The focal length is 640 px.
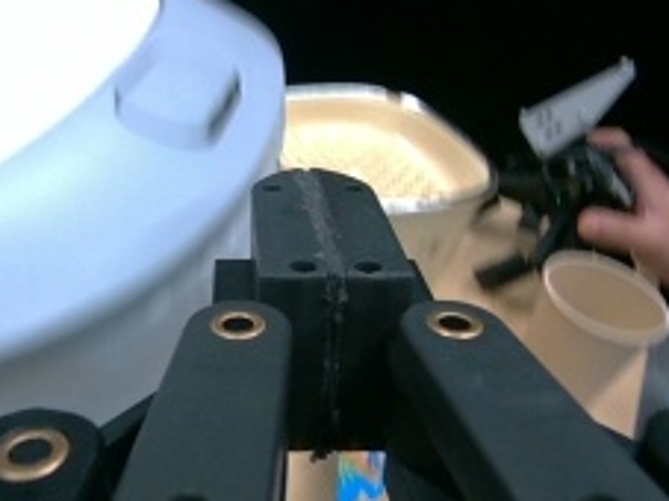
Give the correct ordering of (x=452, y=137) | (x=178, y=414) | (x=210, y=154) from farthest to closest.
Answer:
(x=452, y=137)
(x=210, y=154)
(x=178, y=414)

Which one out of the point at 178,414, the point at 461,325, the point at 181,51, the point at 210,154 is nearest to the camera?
the point at 178,414

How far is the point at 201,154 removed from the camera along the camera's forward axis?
119mm

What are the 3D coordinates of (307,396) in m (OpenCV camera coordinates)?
(-0.004, 0.020, 0.088)

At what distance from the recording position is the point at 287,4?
51.36 inches

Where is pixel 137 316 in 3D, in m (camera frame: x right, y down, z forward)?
(-0.031, 0.011, 0.099)

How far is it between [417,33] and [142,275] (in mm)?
1175

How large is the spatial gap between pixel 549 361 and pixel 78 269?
1.206 ft

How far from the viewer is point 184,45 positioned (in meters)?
0.152

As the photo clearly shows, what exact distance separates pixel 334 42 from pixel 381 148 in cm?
89.6

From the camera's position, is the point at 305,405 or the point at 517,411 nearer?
the point at 517,411

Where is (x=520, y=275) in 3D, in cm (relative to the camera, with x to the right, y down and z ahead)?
(13.9, 1.9, 50.6)

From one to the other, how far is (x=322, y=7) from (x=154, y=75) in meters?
1.215

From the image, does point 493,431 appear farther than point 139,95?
No

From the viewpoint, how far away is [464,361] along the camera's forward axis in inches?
2.81

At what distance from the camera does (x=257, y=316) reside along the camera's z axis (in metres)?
0.076

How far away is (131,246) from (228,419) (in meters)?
0.046

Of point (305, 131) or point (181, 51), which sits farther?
point (305, 131)

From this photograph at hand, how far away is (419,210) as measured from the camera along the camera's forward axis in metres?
0.354

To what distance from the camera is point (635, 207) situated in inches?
19.15

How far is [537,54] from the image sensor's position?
1092 millimetres

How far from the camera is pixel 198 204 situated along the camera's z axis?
0.108 m
